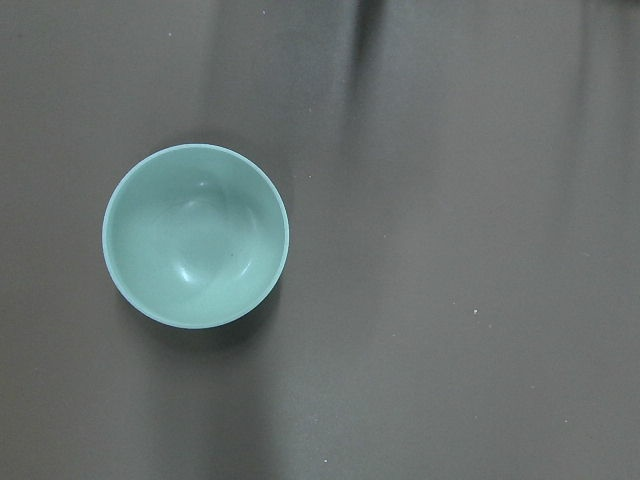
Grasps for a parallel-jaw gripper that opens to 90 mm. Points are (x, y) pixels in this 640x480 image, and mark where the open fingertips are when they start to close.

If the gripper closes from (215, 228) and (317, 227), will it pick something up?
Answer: Yes

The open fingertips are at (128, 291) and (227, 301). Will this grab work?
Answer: No

